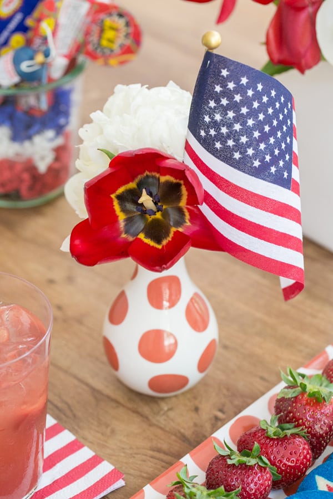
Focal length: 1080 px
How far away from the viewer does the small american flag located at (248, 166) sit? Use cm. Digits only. 66.3
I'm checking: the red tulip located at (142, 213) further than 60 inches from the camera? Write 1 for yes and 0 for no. 0
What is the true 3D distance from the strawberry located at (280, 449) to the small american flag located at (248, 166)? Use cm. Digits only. 17.6
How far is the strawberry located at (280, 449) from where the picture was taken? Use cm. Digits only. 66.8
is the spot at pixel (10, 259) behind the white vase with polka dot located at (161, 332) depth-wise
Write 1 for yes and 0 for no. 1
